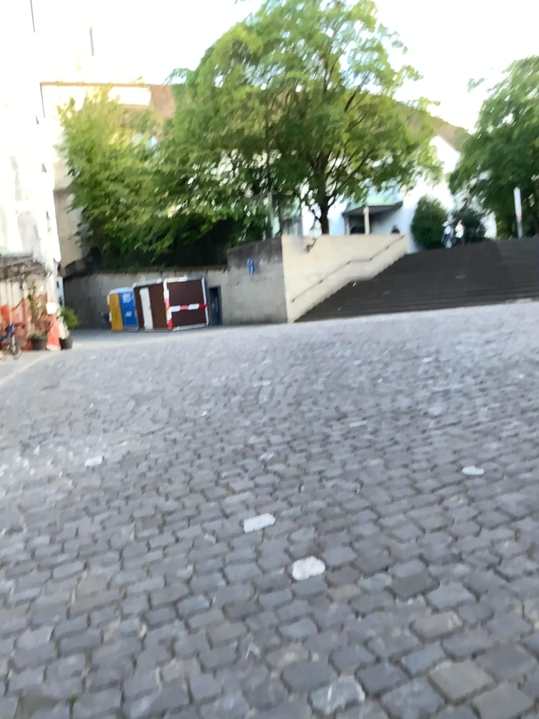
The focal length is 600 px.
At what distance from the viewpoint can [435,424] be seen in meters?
4.56

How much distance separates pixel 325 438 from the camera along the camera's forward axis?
14.9ft

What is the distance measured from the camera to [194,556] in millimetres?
2814

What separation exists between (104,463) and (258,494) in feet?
5.74

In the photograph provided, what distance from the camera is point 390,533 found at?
2770mm

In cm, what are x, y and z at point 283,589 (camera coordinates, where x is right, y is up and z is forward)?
(6, -96, 241)

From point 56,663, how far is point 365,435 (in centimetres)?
284

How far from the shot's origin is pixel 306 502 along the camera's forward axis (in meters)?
3.28

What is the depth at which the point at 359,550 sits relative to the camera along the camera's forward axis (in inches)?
104

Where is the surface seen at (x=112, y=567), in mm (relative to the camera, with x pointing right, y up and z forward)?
(-735, -1016, 2812)

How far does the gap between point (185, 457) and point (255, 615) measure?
2277mm

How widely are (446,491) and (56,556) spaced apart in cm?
205

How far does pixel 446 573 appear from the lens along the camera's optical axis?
2.36 m

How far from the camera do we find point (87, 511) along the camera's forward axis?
11.9 ft

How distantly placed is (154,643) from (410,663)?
0.91 meters

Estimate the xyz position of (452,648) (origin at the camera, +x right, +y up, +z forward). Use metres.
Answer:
(0.59, -0.96, 1.92)

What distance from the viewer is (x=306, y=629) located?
2.13 metres
